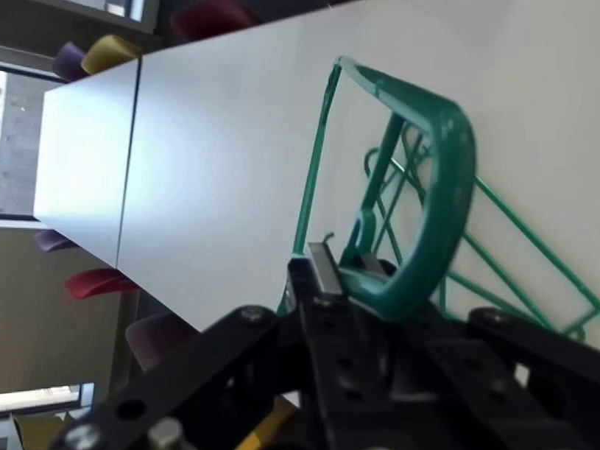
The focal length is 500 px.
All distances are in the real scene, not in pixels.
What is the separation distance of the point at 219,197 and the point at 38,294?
8.847ft

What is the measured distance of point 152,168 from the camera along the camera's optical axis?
1497 millimetres

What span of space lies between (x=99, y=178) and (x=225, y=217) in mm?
957

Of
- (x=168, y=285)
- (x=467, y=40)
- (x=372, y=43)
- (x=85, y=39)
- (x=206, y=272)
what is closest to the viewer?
(x=467, y=40)

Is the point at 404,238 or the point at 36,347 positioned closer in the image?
the point at 404,238

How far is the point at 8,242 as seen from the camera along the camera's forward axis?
3069 millimetres

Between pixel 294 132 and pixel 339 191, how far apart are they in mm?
181

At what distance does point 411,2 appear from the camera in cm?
78.8

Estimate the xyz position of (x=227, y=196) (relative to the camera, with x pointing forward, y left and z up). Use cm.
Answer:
(115.8, 17.0, 6.7)

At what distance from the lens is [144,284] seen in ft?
4.913

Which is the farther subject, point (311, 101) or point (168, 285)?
point (168, 285)

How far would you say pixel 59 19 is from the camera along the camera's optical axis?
2.894m

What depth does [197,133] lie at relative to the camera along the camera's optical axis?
1283mm

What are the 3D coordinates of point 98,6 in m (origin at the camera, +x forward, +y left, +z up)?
(3.356, 1.407, 1.525)

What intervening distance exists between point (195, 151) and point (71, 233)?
1152 mm

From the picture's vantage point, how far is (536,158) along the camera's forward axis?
0.636m

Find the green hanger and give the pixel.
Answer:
(454, 166)

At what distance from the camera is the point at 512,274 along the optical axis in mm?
650
